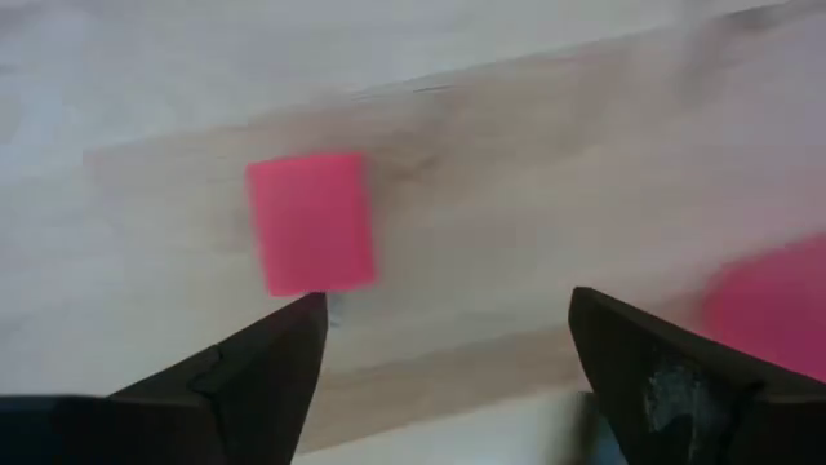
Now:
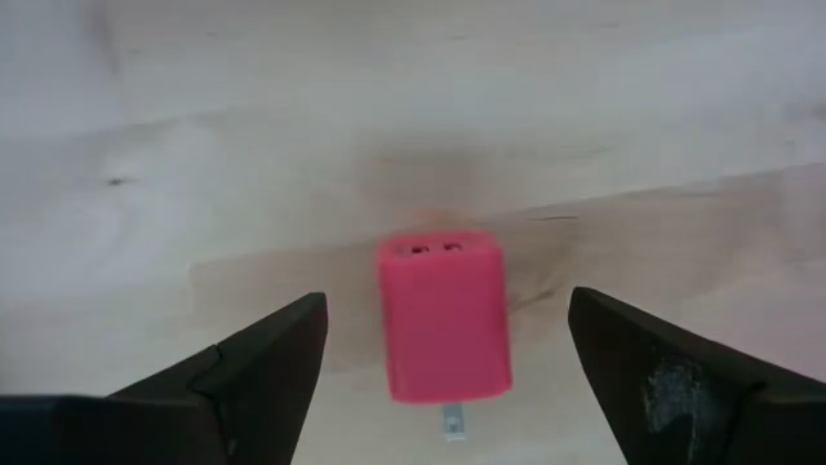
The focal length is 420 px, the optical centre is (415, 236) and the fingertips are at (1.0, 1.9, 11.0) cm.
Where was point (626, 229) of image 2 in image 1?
[496, 96]
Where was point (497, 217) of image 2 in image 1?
[374, 90]
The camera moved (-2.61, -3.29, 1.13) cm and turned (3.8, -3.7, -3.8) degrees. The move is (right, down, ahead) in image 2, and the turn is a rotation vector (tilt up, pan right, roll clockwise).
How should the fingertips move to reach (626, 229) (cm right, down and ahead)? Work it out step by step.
Same point in image 1: (496, 96)
Lens distortion: small
Without the rotation = (496, 96) rotated by (-3.8, 3.7, 3.8) degrees = (531, 131)
Parallax in y = 131 - 229 = -98 px
Pixels from centre = 131 - 236 = -105 px
Depth = (focal length · move down - pixels from centre · move ahead) / parallax = (420 · (-3.29) - (-105) · 1.13) / (-98) = (-1381.8 - (-118.65)) / (-98) = -1263.15 / (-98) = 12.9 cm
Right of the camera = (x - centre x) · depth / focal length = (626 - 415) · 12.9 / 420 = 6.5 cm
Down from the camera = (y - centre y) · depth / focal length = (229 - 236) · 12.9 / 420 = -0.2 cm
From the fingertips = (right, down, depth) - fingertips = (6.5, -0.2, 12.9) - (1.0, 1.9, 11.0) = (5.5, -2.1, 1.9) cm
Between the fingers? no
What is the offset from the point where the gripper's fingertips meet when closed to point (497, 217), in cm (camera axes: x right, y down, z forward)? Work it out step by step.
Same point in image 1: (374, 90)
Lens distortion: small
Without the rotation = (374, 90) rotated by (-3.8, 3.7, 3.8) degrees = (410, 120)
Parallax in y = 120 - 217 = -97 px
Pixels from centre = 120 - 236 = -116 px
Depth = (focal length · move down - pixels from centre · move ahead) / parallax = (420 · (-3.29) - (-116) · 1.13) / (-97) = (-1381.8 - (-131.08)) / (-97) = -1250.72 / (-97) = 12.9 cm
Right of the camera = (x - centre x) · depth / focal length = (497 - 415) · 12.9 / 420 = 2.5 cm
Down from the camera = (y - centre y) · depth / focal length = (217 - 236) · 12.9 / 420 = -0.6 cm
From the fingertips = (right, down, depth) - fingertips = (2.5, -0.6, 12.9) - (1.0, 1.9, 11.0) = (1.5, -2.5, 1.9) cm
Between the fingers? no
